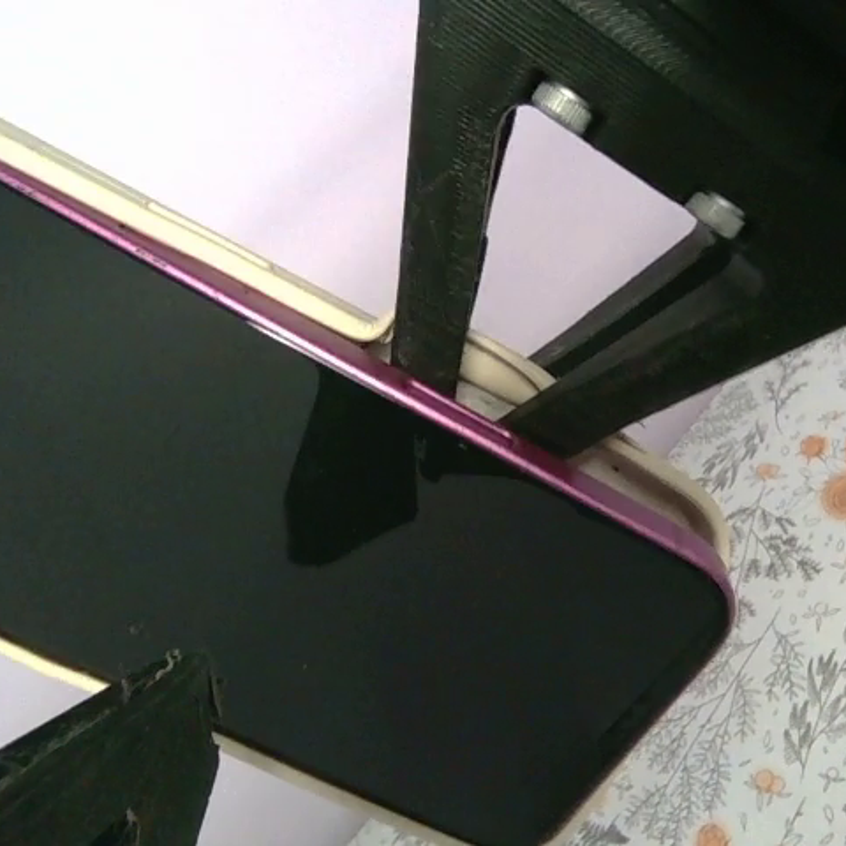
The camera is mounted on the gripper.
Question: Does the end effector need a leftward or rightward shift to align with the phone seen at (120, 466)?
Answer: Left.

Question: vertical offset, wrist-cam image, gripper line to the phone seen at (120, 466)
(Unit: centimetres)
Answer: Up by 1.9 centimeters.

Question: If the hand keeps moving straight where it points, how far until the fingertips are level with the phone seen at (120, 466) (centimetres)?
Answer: ~2.4 centimeters.

